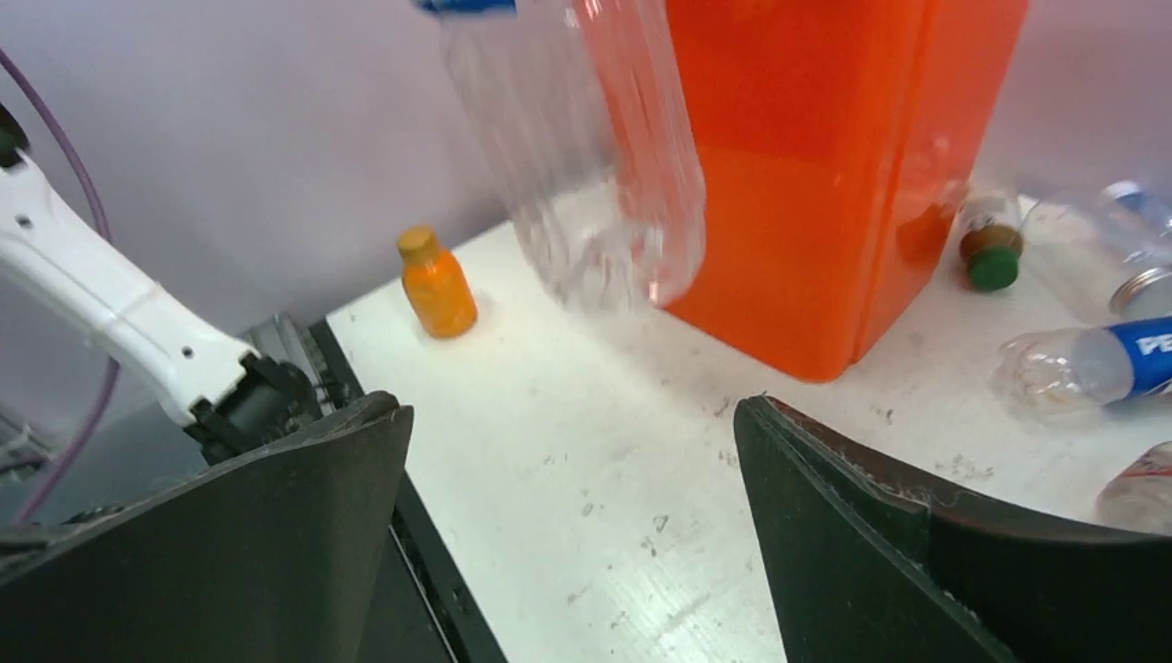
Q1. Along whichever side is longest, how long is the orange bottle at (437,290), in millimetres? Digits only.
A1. 124

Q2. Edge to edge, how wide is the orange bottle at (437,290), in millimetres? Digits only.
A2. 63

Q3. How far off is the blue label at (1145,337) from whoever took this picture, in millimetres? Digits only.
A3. 430

